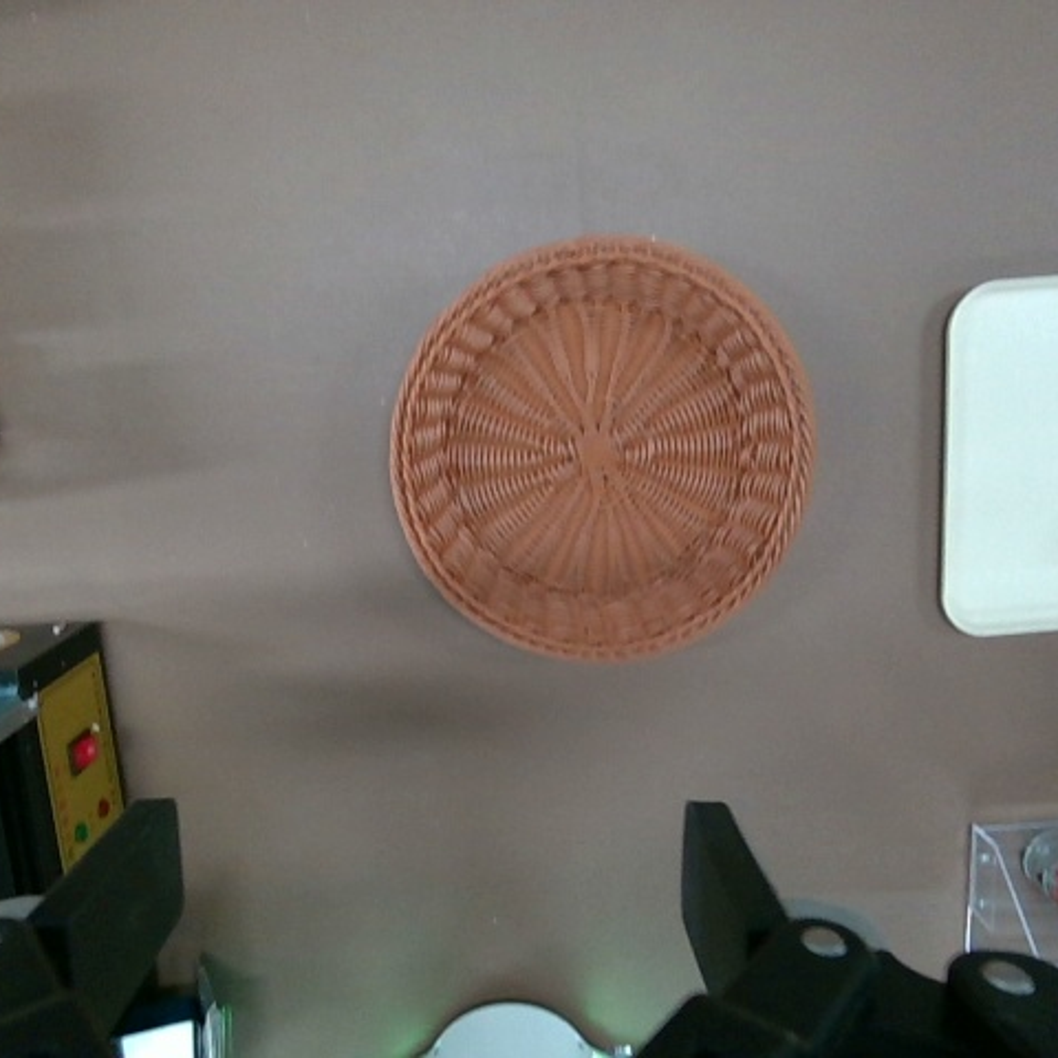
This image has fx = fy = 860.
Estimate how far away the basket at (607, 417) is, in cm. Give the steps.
Physical size ~ 28.9 cm
Opposite edges: (393, 448), (812, 448)
Apparent size = 812 - 393 = 419 px
Distance from the camera = focal length * physical size / apparent size = 860 * 28.9 / 419 = 59.3 cm
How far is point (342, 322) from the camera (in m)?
0.63
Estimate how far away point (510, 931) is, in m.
0.73
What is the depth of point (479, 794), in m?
0.70
